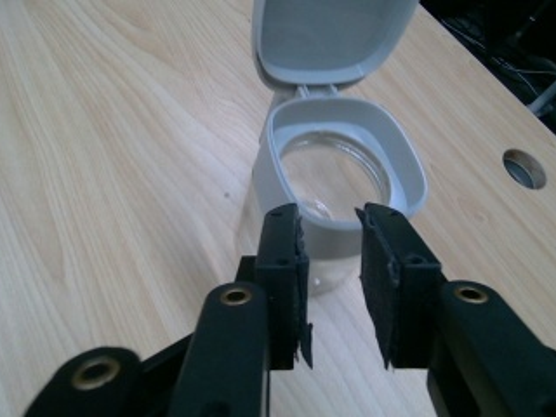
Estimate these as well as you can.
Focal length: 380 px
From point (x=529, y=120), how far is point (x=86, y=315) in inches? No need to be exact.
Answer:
18
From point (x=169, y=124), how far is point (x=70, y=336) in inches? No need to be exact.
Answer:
6
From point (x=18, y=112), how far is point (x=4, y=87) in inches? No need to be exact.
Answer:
1
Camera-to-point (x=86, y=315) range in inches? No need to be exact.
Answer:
9
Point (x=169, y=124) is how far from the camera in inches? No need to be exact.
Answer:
12
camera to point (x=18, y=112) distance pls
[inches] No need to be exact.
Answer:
11
